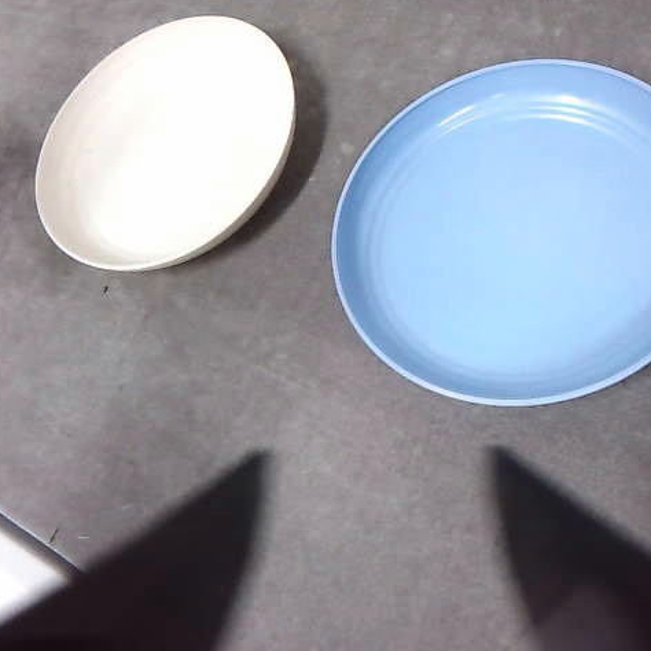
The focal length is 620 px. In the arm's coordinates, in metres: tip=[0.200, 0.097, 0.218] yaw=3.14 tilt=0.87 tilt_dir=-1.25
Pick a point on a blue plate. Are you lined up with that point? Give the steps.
Blue plate: at (529, 228)
Where the gripper would land, going straight down: (517, 552)
Error right in the image ≈ 0.023 m
Error up in the image ≈ 0.166 m
Image right, in the arm's axes = (cos(yaw), sin(yaw)) = (cos(3.14), sin(3.14)) = (-1.000, 0.002)
Image up, in the arm's axes = (-sin(yaw), cos(yaw)) = (-0.002, -1.000)
Move = error right * image right + error up * image up = 0.023 * (-1.000, 0.002) + 0.166 * (-0.002, -1.000) = (-0.023, -0.166) m
Goal = tip + move = (0.200, 0.097) + (-0.023, -0.166) = (0.177, -0.069) m
Length of the move = sqrt((-0.023)^2 + (-0.166)^2) = 0.168 m
Lined up (within 0.02 m)? 0.168 >= 0.02, so no
